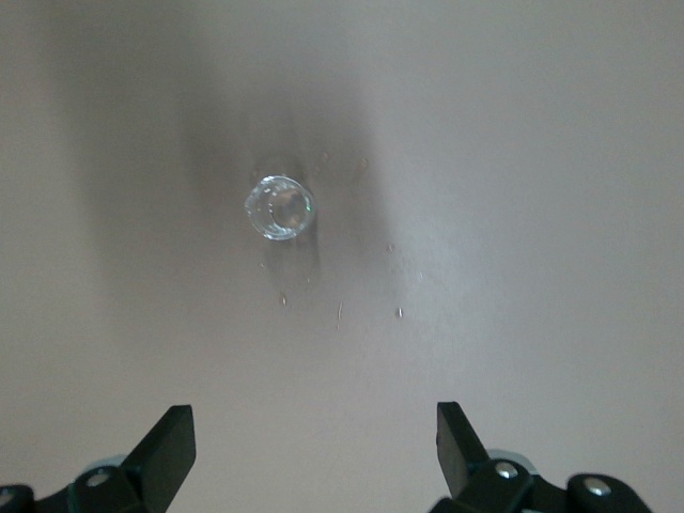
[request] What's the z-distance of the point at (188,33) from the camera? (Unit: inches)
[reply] 14.9 inches
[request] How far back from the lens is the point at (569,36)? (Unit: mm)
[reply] 351 millimeters
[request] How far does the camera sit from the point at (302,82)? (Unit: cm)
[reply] 37.4 centimeters
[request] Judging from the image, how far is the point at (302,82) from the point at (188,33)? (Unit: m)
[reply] 0.116 meters
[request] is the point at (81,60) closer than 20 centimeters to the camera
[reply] no
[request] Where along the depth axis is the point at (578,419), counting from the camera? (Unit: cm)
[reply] 38.8 centimeters
